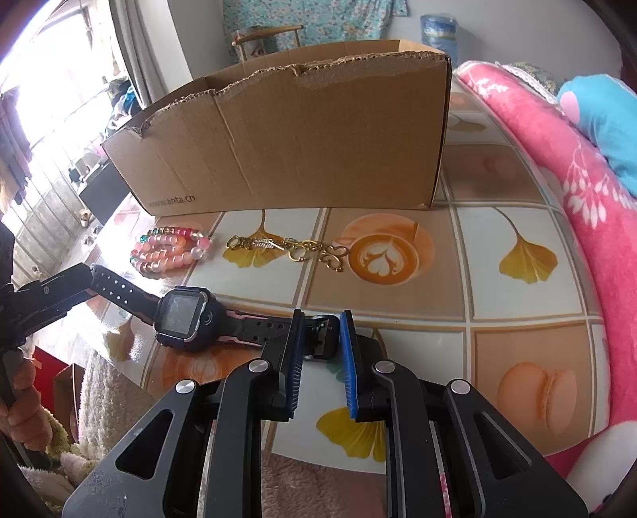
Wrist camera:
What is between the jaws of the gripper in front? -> The end of a watch strap
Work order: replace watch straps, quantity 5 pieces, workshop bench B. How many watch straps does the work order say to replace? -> The work order says to replace 5 watch straps.
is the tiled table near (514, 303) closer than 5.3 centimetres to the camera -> No.
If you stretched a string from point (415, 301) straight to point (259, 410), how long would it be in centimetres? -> 8.7 centimetres.
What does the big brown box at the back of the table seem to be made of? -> Cardboard
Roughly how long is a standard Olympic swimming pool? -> A standard Olympic swimming pool is 50 metres long.
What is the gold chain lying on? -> The gold chain is lying on the table with the tile pattern.
